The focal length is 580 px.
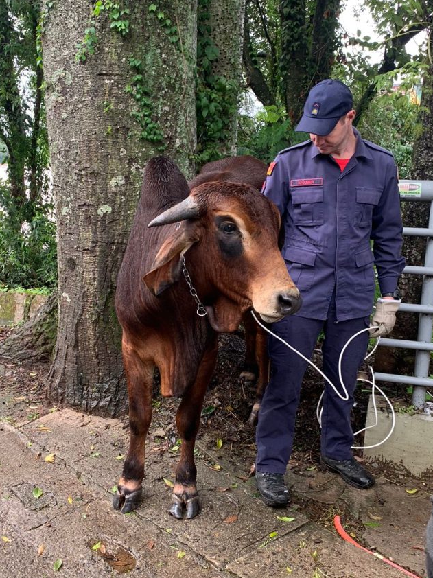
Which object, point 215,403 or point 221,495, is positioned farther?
point 215,403

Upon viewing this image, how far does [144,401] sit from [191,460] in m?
0.41

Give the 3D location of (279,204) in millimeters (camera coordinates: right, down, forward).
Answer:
(347, -468, 3262)

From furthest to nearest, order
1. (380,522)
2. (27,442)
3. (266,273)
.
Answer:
1. (27,442)
2. (380,522)
3. (266,273)

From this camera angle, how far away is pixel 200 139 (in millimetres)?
4643

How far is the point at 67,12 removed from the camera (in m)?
3.86

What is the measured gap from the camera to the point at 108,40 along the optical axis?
3828 mm

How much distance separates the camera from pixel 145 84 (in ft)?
12.9

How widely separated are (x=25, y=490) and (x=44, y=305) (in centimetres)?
231

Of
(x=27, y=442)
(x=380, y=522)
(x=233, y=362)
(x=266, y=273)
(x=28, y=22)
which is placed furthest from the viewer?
(x=28, y=22)

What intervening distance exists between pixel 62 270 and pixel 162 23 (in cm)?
181

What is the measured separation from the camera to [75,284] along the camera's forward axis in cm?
409

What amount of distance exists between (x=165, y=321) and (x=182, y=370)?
0.26 m

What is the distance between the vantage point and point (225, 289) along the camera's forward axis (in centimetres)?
265

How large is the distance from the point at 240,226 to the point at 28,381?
9.90 ft

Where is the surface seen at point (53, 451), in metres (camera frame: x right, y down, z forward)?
(-1.03, 1.03, 3.60)

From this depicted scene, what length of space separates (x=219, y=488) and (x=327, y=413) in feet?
2.62

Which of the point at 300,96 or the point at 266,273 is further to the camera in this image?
the point at 300,96

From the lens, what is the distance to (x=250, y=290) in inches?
99.8

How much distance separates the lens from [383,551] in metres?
2.79

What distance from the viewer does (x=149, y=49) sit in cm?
390

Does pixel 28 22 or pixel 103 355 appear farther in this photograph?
pixel 28 22

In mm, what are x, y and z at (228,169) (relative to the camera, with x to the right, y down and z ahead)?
(84, -845, 4156)
